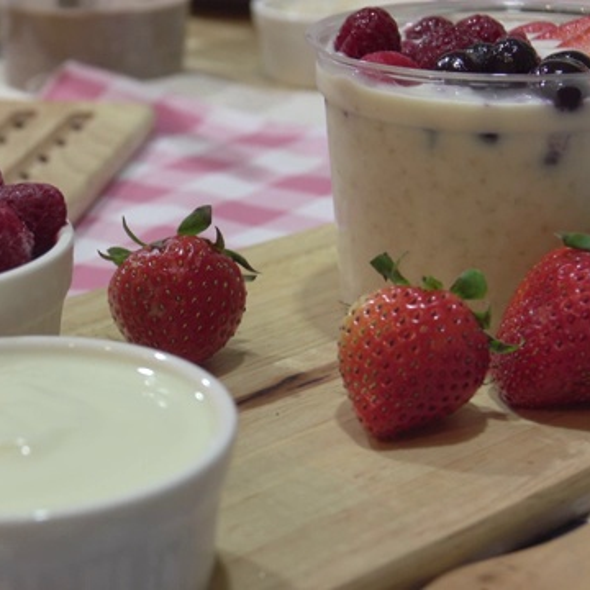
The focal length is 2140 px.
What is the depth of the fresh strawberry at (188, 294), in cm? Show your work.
Endpoints: (111, 276), (257, 276)
Physical size ≈ 3.8 cm
Size in the image = 257 - 111 = 146 px
Depth = focal length * physical size / size in the image = 2140 * 3.8 / 146 = 55.7 cm
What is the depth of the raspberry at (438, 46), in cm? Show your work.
Endpoints: (405, 54), (471, 39)
Physical size ≈ 1.9 cm
Size in the image = sqrt((471 - 405)^2 + (54 - 39)^2) = 68 px
Depth = focal length * physical size / size in the image = 2140 * 1.9 / 68 = 59.8 cm
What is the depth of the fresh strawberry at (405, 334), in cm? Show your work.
Endpoints: (386, 252), (386, 439)
Physical size ≈ 4.5 cm
Size in the image = 439 - 252 = 187 px
Depth = focal length * physical size / size in the image = 2140 * 4.5 / 187 = 51.5 cm
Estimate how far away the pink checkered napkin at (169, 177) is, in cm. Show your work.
Endpoints: (80, 221), (330, 219)
Physical size ≈ 9.3 cm
Size in the image = sqrt((330 - 80)^2 + (221 - 219)^2) = 250 px
Depth = focal length * physical size / size in the image = 2140 * 9.3 / 250 = 79.6 cm
